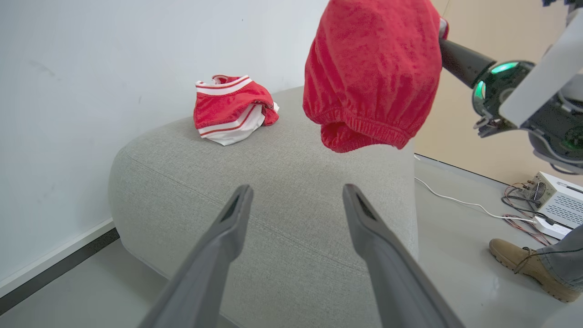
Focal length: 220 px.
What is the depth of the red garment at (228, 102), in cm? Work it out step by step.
True size: about 13.8 cm
Opposite edges: (195, 107), (270, 96)
Size in the image = sqrt((270 - 195)^2 + (107 - 96)^2) = 76 px
Depth = focal length * true size / size in the image = 220 * 13.8 / 76 = 39.9 cm
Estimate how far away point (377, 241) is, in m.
0.075
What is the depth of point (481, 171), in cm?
142.3
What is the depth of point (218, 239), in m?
0.076
